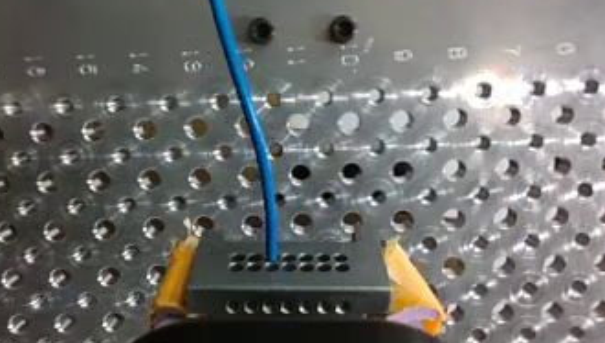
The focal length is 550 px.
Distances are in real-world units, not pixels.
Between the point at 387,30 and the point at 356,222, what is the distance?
2.98 inches

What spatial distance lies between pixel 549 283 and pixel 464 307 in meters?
0.035

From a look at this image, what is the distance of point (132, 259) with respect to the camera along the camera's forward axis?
223 millimetres

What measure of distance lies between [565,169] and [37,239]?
0.212m

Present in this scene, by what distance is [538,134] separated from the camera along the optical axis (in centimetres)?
21.7

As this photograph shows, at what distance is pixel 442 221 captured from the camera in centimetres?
22.5

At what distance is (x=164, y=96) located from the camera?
0.212 meters

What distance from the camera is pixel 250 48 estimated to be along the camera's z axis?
210mm

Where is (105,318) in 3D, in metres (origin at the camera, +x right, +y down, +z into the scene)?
(-0.083, 0.061, 0.228)

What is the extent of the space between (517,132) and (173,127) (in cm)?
13.3

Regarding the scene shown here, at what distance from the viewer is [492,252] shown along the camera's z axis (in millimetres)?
225

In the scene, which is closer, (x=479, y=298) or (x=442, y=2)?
(x=442, y=2)

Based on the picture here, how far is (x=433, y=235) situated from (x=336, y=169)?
4.8 cm

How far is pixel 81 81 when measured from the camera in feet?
0.692

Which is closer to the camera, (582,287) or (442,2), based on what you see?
(442,2)

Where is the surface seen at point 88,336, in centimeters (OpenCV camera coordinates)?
(-9.0, 7.0, 22.9)

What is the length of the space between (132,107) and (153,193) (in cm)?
3.5

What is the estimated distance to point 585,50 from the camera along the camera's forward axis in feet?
0.696

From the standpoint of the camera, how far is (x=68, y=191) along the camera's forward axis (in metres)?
0.218

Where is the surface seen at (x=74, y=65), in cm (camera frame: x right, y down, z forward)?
(-8.7, -4.1, 21.0)
